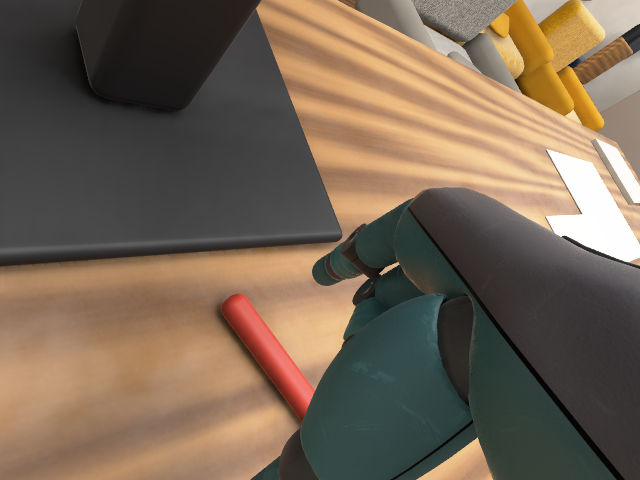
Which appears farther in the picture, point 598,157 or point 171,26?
point 598,157

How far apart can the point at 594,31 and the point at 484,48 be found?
59.82 inches

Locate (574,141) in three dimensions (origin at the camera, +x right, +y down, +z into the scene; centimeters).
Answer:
(67.5, -26.1, 115.5)

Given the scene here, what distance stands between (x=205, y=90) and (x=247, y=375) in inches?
7.68

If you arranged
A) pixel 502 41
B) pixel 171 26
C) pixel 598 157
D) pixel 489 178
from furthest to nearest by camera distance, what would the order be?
pixel 502 41
pixel 598 157
pixel 489 178
pixel 171 26

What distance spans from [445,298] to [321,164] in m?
0.298

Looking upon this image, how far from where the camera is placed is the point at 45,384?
182mm

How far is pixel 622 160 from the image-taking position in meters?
1.465

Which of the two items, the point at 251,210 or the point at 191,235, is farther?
the point at 251,210

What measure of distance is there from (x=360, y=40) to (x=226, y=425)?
0.482 meters

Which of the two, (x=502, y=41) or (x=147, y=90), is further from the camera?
(x=502, y=41)

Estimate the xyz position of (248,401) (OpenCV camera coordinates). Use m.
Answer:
(-0.039, 0.088, 0.237)

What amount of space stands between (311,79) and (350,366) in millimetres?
387

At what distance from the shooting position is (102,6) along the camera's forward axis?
0.717ft

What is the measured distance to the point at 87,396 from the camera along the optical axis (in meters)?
0.190

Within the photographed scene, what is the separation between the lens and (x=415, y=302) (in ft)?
0.287

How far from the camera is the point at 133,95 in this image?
0.807 ft

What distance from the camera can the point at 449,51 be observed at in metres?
1.775

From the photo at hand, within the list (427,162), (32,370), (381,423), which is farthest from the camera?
(427,162)

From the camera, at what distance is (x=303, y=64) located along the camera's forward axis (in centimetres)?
43.1

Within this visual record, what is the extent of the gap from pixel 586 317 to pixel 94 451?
19.6 centimetres

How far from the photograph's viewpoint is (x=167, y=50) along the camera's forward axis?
0.737ft

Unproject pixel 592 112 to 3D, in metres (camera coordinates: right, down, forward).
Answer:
(1.947, -0.911, 3.113)
